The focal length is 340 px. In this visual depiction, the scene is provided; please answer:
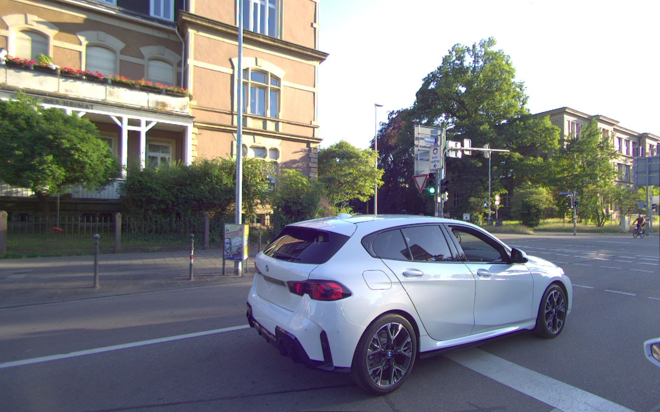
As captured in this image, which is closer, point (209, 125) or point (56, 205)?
point (56, 205)

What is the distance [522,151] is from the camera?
50868 mm

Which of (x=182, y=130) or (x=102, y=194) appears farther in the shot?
(x=182, y=130)

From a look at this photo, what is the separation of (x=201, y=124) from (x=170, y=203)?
463 centimetres

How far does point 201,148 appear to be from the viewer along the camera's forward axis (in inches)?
680

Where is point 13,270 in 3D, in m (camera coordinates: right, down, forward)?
(-7.72, 1.45, 8.19)

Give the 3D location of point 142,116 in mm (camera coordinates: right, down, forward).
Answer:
(-8619, -4006, 15390)

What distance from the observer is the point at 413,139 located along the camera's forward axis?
1973cm

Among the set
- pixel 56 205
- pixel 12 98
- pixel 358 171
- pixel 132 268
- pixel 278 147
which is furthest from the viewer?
pixel 358 171

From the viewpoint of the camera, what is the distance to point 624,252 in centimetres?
1323

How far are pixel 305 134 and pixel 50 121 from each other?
39.0 ft

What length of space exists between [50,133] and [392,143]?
56692 millimetres

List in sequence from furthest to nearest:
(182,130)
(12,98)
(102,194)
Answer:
(182,130), (102,194), (12,98)

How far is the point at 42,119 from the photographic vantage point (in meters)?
11.6

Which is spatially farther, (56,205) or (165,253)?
(56,205)

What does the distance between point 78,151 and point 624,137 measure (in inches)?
3121

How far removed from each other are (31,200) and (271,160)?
34.6ft

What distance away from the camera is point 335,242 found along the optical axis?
2.85 metres

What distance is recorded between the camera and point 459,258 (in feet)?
13.6

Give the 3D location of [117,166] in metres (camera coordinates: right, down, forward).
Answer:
(-8.53, -1.60, 13.39)

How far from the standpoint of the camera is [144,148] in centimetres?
1724

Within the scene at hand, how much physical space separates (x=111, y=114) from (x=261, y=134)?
6.99 meters

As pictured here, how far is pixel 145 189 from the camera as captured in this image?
12.7m
